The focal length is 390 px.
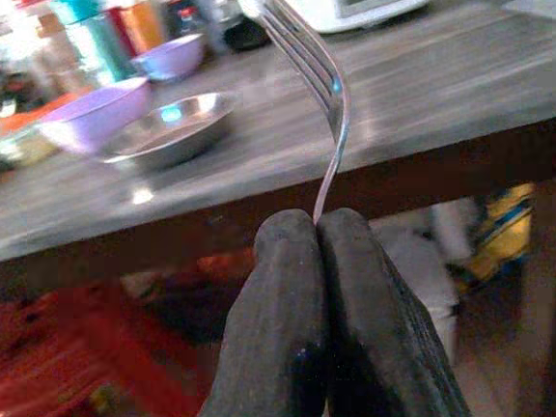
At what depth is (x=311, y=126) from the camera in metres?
0.373

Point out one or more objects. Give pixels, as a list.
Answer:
- metal fork [329, 103]

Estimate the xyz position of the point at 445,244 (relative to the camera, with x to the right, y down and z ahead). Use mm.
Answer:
(362, 78, 848)

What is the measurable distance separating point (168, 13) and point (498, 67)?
0.685m

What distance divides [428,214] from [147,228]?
0.709m

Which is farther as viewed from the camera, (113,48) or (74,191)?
(113,48)

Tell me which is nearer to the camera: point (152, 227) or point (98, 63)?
point (152, 227)

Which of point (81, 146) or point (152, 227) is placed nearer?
point (152, 227)

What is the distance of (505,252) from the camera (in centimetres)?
78.5

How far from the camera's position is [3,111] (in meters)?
0.816

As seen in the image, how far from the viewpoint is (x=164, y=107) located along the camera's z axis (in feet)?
1.494

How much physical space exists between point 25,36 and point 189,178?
742mm

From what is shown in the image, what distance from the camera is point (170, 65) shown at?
2.373ft

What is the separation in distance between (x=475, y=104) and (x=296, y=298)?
0.307m

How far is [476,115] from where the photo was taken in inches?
11.64

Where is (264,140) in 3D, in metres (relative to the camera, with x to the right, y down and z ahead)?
(-0.014, -0.066, 0.378)

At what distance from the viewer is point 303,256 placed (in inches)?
2.91

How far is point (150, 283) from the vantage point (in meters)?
1.068
